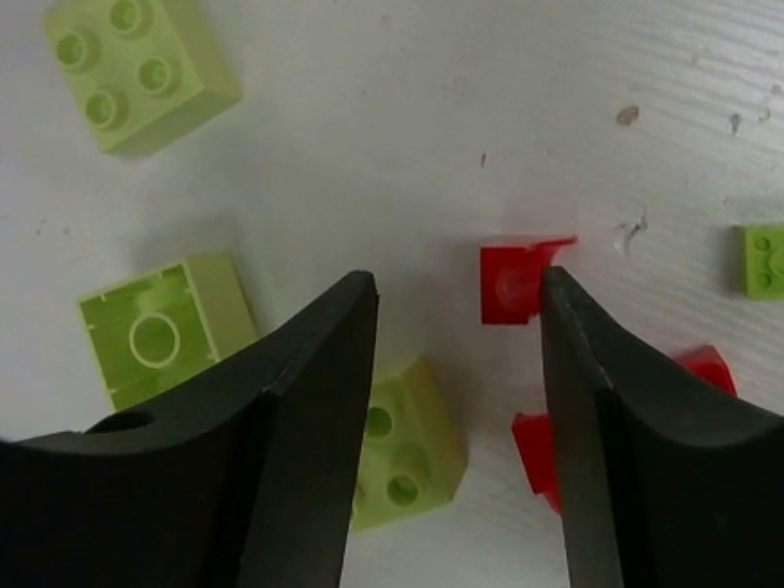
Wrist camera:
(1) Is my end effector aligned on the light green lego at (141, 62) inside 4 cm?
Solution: no
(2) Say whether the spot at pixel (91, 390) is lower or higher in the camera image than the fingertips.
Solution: The spot at pixel (91, 390) is lower in the camera image.
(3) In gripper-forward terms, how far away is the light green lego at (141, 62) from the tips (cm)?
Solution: 4.8 cm.
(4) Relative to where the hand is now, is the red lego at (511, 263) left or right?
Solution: Right, no doubt.
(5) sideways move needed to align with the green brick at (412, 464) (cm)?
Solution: Around 1.0 cm left.
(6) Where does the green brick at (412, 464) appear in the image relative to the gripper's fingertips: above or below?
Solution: The green brick at (412, 464) appears below the gripper's fingertips in the image.
